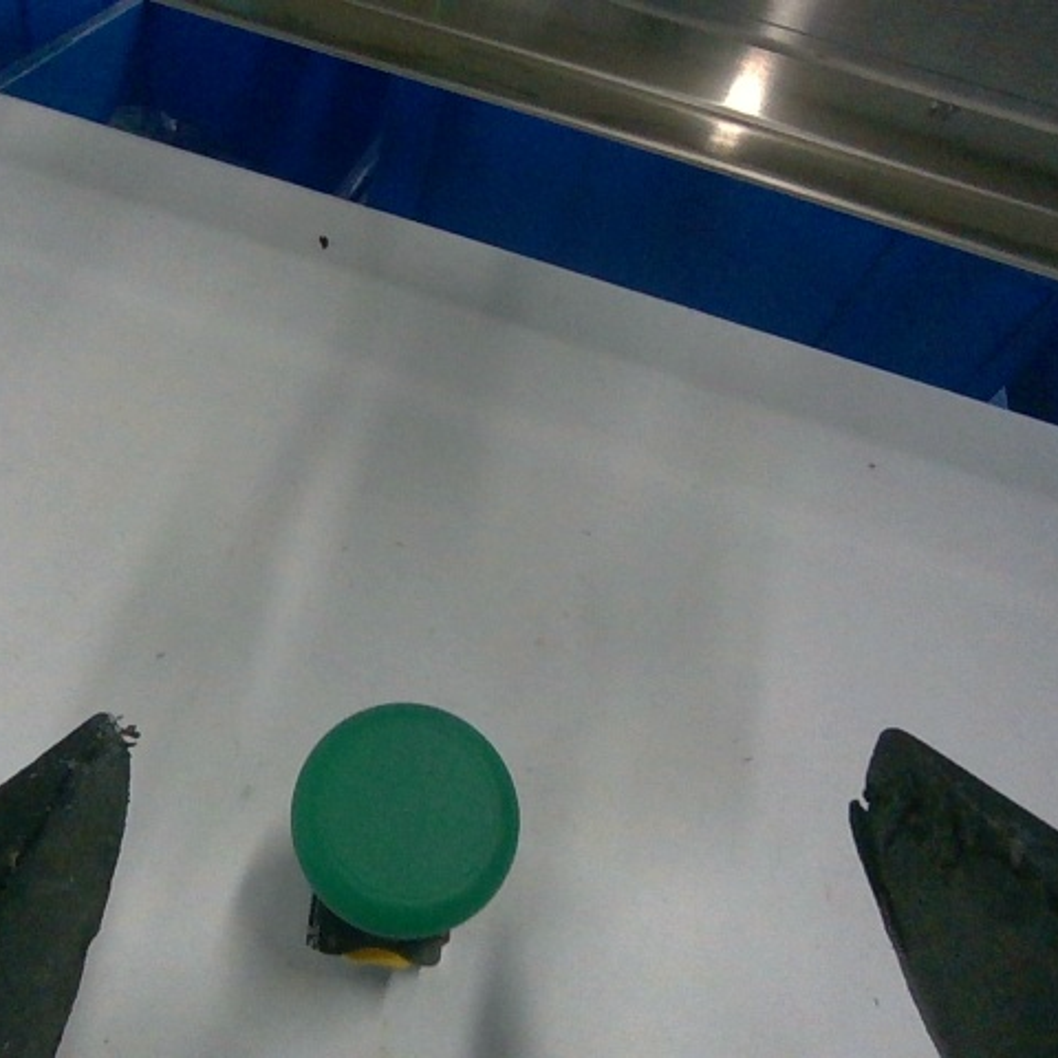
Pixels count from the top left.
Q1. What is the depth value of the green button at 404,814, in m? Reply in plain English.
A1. Measured from the camera, the green button at 404,814 is 0.144 m away.

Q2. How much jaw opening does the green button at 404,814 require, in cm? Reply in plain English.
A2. To fit around the green button at 404,814, the fingers should spread 3.7 cm.

